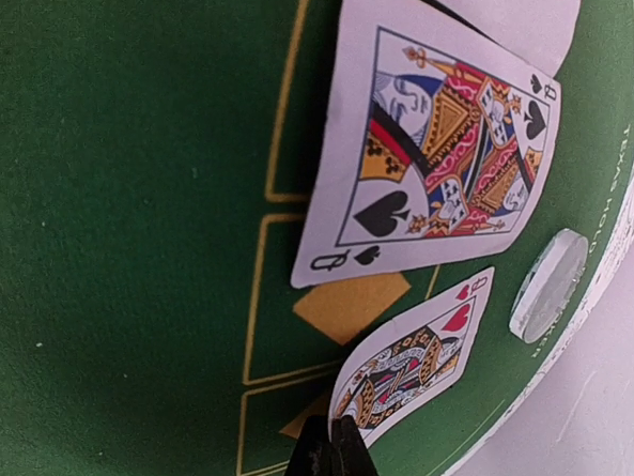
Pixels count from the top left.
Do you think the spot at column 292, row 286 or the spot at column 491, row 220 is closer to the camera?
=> The spot at column 292, row 286 is closer to the camera.
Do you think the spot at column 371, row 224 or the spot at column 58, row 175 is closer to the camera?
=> The spot at column 58, row 175 is closer to the camera.
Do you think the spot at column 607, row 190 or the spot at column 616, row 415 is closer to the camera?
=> The spot at column 607, row 190 is closer to the camera.
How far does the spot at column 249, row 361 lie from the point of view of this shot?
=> 7.7 centimetres, roughly.
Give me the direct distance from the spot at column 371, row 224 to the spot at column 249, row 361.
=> Looks like 4.0 centimetres.
